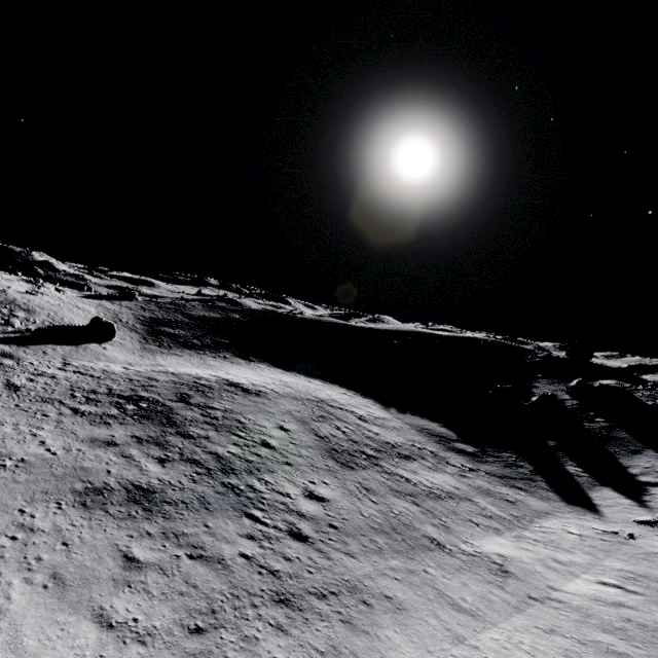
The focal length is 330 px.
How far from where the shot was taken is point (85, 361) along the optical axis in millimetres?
32094

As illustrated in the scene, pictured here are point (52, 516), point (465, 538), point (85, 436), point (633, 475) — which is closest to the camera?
point (52, 516)

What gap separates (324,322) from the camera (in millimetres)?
74375

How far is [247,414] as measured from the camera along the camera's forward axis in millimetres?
25625

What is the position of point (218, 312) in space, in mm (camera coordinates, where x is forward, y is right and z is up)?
(69750, -23432, 3596)

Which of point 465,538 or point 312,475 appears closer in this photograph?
point 465,538

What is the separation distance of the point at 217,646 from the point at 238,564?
2.97 meters

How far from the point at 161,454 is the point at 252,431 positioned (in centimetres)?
626

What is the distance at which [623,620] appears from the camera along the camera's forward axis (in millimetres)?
11750

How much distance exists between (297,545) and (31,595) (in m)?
8.45

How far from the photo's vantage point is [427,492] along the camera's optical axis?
20.0m

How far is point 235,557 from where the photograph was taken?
12.3 m

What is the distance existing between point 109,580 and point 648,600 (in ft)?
64.5

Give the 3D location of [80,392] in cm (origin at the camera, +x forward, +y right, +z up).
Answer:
(2412, -1821, -464)

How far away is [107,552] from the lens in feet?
37.3

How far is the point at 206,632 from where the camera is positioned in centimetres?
935

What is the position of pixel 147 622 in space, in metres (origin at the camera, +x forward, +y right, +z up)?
(9.32, -5.14, -8.32)

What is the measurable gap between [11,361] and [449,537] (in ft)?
116

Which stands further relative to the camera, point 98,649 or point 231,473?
point 231,473

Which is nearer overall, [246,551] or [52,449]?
[246,551]

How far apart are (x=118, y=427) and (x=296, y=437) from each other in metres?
11.2

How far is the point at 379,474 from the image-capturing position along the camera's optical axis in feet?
68.7

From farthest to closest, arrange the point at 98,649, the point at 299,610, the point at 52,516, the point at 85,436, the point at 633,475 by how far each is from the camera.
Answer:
the point at 633,475 → the point at 85,436 → the point at 52,516 → the point at 299,610 → the point at 98,649
